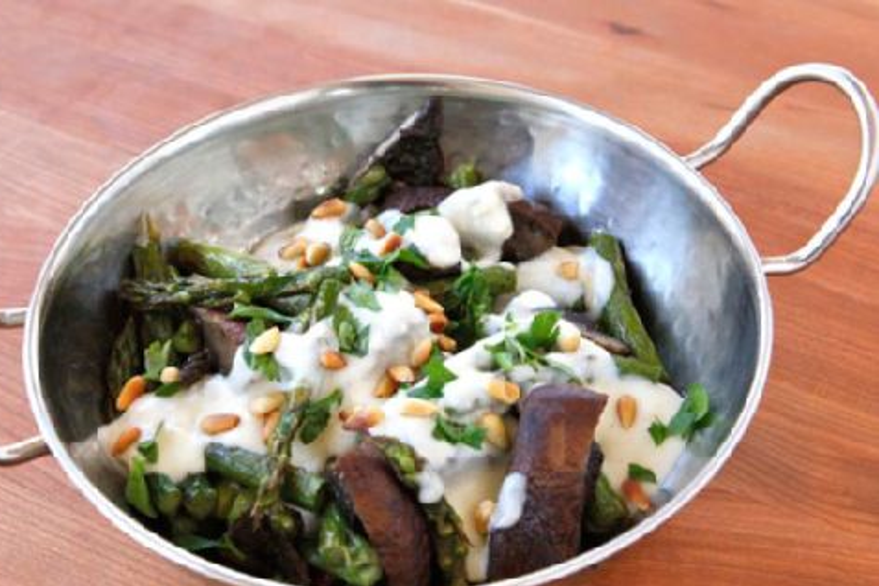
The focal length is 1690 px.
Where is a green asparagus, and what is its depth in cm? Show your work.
Pixel: (260, 472)
Endpoints: (205, 452), (323, 496)
Apparent span = √((323 − 205)² + (496 − 452)²) = 126 px
Real span ≈ 3.8 cm
Distance from the camera = focal length × real span ÷ apparent span = 1690 × 3.8 ÷ 126 = 51.0 cm
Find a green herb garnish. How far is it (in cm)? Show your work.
Pixel: (686, 417)
Endpoints: (655, 443), (706, 398)
Apparent span = √((706 − 655)² + (443 − 398)²) = 68 px
Real span ≈ 2.1 cm
Distance from the camera = focal length × real span ÷ apparent span = 1690 × 2.1 ÷ 68 = 52.2 cm
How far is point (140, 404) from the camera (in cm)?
54.2
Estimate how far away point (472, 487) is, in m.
0.51
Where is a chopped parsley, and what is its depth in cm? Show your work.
Pixel: (526, 341)
Endpoints: (494, 362), (559, 317)
Apparent span = √((559 − 494)² + (362 − 317)²) = 79 px
Real span ≈ 2.4 cm
Distance from the camera = focal length × real span ÷ apparent span = 1690 × 2.4 ÷ 79 = 51.3 cm
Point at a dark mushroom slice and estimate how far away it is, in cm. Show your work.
Pixel: (544, 481)
Endpoints: (516, 575), (572, 386)
Apparent span = √((572 − 516)² + (575 − 386)²) = 197 px
Real span ≈ 5.7 cm
Distance from the camera = focal length × real span ÷ apparent span = 1690 × 5.7 ÷ 197 = 48.9 cm
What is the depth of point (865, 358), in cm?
59.2
